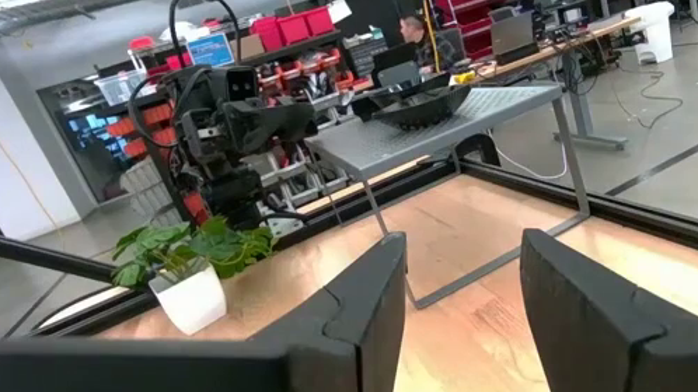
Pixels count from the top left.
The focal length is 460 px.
Does the end effector have to travel left to line up with the plates located at [414, 101]? Reply YES or NO.
=> YES
If we only count the gripper's forward direction, how far is the plates located at [414, 101] from the fingertips in centimeters?
=> 39.2 centimetres
